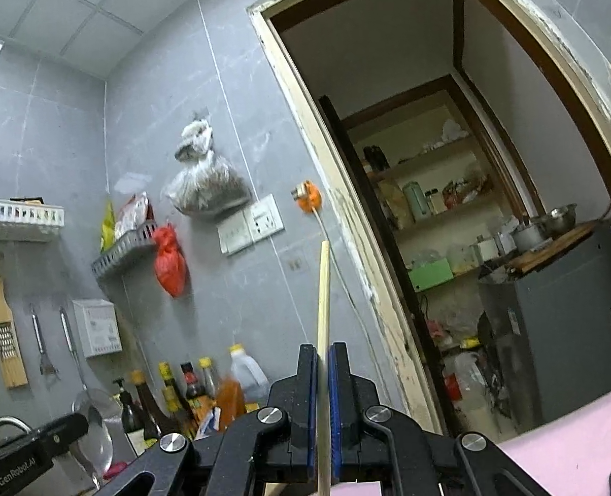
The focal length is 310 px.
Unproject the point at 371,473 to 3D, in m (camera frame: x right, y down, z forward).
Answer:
(0.016, 0.057, 0.062)

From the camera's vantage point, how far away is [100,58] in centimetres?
99.6

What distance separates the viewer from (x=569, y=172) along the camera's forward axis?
91.8cm

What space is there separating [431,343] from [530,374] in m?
0.556

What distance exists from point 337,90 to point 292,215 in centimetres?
144.6

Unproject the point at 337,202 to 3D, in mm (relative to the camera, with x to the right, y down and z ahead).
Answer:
(69, -100, 675)

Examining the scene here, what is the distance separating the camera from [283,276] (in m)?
0.701

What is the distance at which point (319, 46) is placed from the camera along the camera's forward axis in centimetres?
135.9

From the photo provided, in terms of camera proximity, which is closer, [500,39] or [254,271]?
[254,271]

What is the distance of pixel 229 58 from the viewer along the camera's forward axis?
0.821 metres

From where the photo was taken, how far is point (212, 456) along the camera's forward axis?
6.4 cm

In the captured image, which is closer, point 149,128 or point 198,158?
point 198,158

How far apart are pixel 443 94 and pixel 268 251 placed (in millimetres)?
1807

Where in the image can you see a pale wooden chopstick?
[323,316]

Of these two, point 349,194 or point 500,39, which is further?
point 500,39

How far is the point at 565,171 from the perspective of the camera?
0.948m

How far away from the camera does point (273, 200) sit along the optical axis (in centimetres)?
71.6

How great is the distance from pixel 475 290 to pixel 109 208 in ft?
6.240
